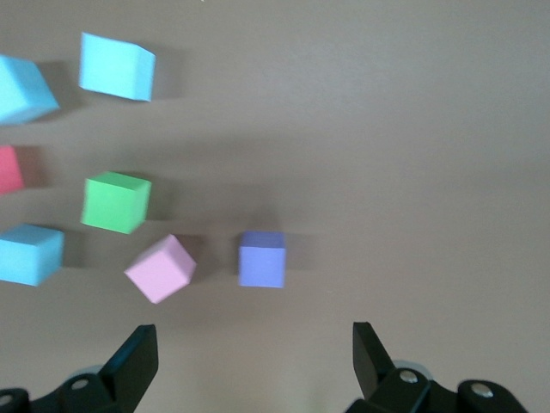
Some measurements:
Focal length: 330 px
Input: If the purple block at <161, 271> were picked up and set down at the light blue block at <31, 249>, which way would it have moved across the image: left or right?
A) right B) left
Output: B)
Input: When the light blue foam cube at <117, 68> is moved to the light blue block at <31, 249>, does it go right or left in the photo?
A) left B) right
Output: A)
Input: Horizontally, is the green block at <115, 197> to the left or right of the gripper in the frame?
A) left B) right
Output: A)
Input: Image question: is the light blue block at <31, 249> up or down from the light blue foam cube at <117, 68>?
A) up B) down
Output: B)
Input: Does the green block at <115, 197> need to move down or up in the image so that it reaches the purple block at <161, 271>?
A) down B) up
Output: A)
